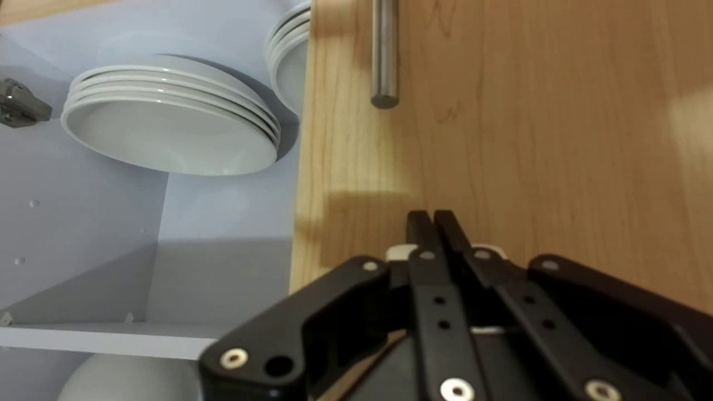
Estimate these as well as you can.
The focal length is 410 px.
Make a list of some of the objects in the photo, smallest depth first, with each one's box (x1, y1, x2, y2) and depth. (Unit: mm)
- white plate: [264, 11, 311, 62], 367 mm
- white plate: [269, 27, 310, 117], 407 mm
- white plate: [65, 81, 279, 146], 407 mm
- white plate: [70, 55, 267, 109], 418 mm
- white plate: [69, 71, 281, 133], 436 mm
- metal cabinet hinge: [0, 79, 52, 128], 454 mm
- white plate: [61, 92, 277, 176], 474 mm

